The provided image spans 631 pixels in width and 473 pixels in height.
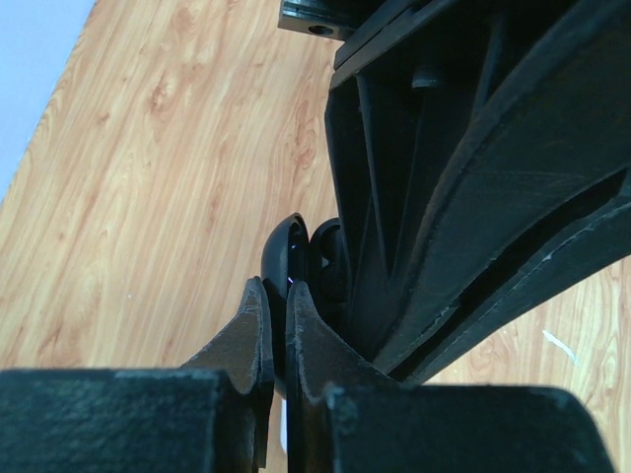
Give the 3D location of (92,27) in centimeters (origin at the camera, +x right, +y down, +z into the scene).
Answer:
(-29.6, -27.8, 54.2)

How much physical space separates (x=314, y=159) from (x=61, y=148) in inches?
11.98

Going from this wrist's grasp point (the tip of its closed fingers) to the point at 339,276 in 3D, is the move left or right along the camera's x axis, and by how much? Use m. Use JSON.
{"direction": "right", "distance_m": 0.021}

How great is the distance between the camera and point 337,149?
0.371 feet

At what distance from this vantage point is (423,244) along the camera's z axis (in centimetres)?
7.0

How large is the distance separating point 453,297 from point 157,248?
0.40 metres

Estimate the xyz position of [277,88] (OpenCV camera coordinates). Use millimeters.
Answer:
(-43, -166, 476)

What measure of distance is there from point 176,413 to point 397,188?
0.241 feet

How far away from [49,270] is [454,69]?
0.48 meters

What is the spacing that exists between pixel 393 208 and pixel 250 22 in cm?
49.7

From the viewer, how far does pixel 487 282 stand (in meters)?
0.08

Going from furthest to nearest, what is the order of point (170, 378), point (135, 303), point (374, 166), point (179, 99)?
point (179, 99) > point (135, 303) > point (374, 166) > point (170, 378)

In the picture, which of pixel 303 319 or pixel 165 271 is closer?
pixel 303 319

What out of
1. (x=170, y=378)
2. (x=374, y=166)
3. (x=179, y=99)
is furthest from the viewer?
(x=179, y=99)

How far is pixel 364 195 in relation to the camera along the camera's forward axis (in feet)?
0.38

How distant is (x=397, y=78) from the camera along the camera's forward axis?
0.278 ft

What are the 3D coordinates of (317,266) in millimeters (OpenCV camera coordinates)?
(1, 11, 155)

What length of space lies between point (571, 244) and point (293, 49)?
0.48 m

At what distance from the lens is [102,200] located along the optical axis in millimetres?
456

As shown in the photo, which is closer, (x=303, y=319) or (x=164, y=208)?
(x=303, y=319)

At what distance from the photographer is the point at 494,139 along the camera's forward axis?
4.9cm

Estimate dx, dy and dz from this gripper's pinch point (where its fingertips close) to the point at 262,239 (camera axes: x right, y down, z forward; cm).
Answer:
(-4.0, -1.5, 27.2)

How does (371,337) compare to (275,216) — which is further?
(275,216)

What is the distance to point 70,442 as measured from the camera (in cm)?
3.0

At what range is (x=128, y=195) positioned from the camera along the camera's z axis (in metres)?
0.45

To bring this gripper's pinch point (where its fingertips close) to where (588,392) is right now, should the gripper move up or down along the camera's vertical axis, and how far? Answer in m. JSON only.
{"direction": "down", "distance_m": 0.105}

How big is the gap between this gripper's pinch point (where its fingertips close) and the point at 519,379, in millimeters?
290
